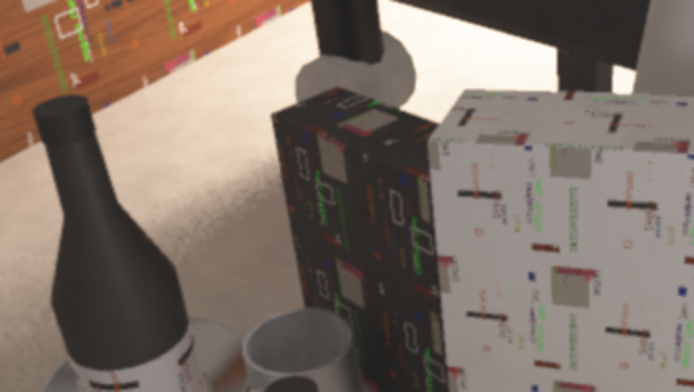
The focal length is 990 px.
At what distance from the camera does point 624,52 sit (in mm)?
938

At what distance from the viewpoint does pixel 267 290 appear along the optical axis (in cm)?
91.3

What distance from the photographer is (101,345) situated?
565mm

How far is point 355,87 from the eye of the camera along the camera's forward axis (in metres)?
0.923

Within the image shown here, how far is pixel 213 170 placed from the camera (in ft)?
3.808

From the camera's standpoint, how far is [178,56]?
1.482m

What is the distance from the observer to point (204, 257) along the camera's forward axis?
98.3 centimetres

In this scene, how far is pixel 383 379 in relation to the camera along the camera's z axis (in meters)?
0.734
